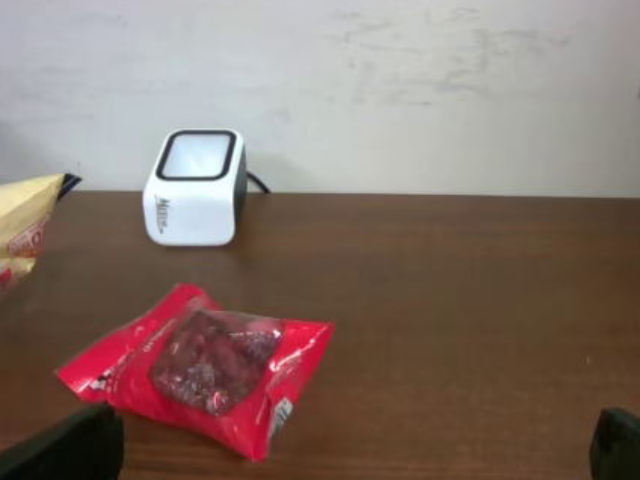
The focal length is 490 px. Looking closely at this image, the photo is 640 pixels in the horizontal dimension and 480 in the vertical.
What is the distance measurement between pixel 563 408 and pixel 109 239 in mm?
458

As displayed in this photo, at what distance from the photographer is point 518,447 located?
281 mm

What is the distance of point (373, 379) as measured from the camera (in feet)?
1.105

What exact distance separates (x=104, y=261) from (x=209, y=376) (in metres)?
0.255

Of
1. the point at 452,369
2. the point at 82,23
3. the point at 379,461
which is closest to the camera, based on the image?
the point at 379,461

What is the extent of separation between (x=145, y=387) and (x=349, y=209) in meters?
0.344

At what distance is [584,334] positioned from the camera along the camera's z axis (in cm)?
36.9

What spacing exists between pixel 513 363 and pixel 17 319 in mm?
394

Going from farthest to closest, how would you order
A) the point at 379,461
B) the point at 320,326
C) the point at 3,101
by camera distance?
the point at 3,101 → the point at 320,326 → the point at 379,461

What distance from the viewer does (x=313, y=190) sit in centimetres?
63.2

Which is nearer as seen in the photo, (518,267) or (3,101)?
(518,267)

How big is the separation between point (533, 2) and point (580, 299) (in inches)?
12.42

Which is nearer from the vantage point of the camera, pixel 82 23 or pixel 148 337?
pixel 148 337

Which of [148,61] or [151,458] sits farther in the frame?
[148,61]

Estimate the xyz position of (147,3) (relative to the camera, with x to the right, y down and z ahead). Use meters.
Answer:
(-0.184, -0.253, 0.541)

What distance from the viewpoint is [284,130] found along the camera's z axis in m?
0.595

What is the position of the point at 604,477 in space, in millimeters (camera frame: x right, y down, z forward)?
(53, 44, 86)

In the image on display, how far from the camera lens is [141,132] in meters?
0.613

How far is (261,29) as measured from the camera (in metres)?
0.542

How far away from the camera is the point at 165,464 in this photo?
0.284 m

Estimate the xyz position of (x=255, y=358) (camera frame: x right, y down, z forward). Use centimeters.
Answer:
(-3.9, 7.3, 30.5)

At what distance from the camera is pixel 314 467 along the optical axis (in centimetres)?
27.7

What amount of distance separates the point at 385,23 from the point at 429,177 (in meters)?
0.187
